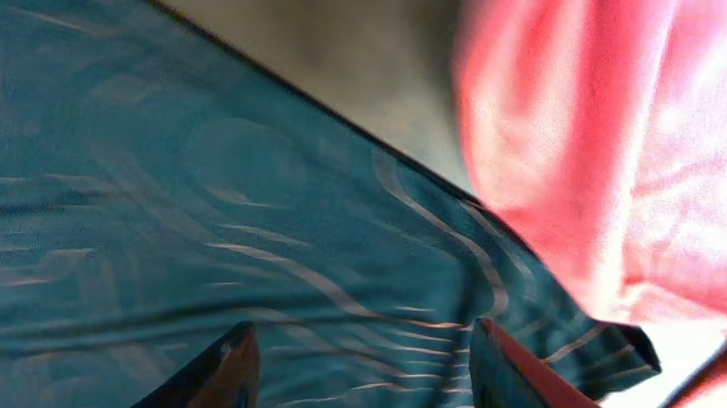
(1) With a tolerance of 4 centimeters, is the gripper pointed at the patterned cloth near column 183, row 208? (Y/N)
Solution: N.
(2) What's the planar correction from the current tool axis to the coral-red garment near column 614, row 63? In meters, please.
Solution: 0.085 meters to the right and 0.056 meters up.
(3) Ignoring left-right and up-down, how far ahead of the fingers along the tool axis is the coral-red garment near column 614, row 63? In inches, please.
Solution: 2.9 inches.
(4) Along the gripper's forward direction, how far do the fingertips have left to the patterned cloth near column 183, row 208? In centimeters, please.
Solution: 11.0 centimeters.
